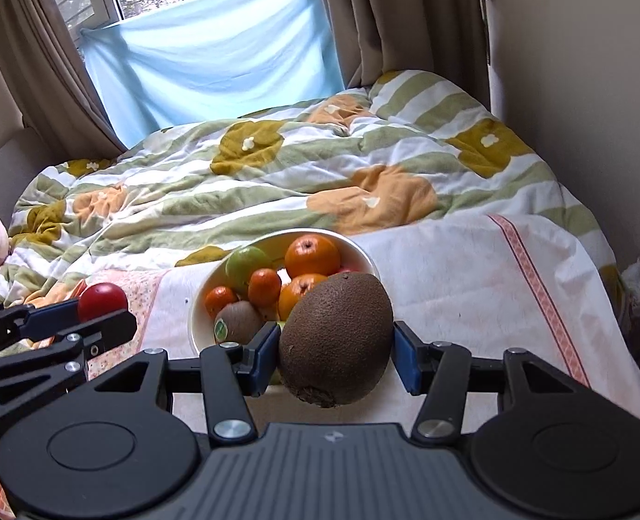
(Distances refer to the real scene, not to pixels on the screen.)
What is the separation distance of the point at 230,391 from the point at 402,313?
0.924 ft

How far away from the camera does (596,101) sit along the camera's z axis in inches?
23.94

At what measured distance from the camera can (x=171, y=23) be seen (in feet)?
3.789

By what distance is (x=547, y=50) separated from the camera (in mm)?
731

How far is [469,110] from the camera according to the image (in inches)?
35.04

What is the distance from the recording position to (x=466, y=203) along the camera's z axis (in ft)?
2.223

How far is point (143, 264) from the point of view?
31.67 inches

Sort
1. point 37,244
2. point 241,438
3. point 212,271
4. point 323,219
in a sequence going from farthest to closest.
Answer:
point 37,244 → point 323,219 → point 212,271 → point 241,438

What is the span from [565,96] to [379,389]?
99.5cm

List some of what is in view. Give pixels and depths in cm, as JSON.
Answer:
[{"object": "quilted bed", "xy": [281, 171], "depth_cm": 88.2}, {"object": "white cloth", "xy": [490, 296], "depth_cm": 32.2}, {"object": "large brown kiwi", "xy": [336, 338], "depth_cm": 11.8}]

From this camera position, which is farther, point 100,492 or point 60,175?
point 60,175

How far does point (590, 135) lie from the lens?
2.249 feet

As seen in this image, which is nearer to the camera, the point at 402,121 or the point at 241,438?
the point at 241,438

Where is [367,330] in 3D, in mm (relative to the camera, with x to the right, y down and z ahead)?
(17, 25, 122)

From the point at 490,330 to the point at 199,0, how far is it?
1574 millimetres

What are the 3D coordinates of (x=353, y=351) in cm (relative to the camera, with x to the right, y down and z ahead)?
(1.1, 3.2, 11.7)

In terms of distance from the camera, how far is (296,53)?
1.312 m

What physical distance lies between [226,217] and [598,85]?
103.2 centimetres
